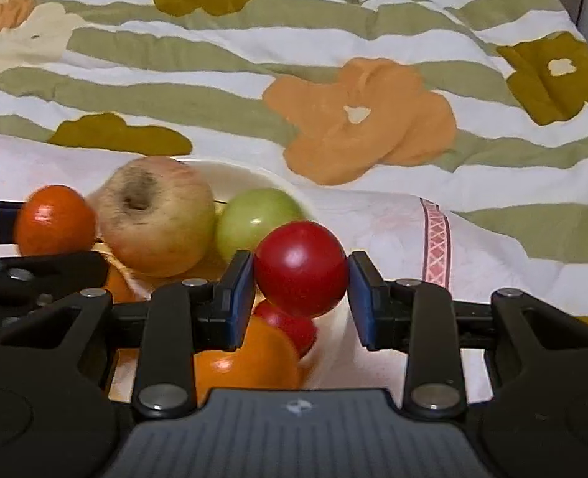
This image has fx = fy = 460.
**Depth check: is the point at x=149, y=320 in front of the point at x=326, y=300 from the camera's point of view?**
yep

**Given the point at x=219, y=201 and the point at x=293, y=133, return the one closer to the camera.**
the point at x=219, y=201

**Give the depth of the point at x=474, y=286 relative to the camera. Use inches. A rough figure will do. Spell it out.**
eleven inches

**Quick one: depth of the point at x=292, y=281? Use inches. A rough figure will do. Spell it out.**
five inches

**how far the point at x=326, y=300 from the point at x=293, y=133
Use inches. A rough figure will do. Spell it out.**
twenty inches

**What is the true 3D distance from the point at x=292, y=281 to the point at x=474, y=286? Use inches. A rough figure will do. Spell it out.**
seven inches

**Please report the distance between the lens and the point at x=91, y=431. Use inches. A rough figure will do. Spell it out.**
two inches

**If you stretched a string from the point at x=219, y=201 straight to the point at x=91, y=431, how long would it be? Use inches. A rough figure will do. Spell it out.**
eleven inches

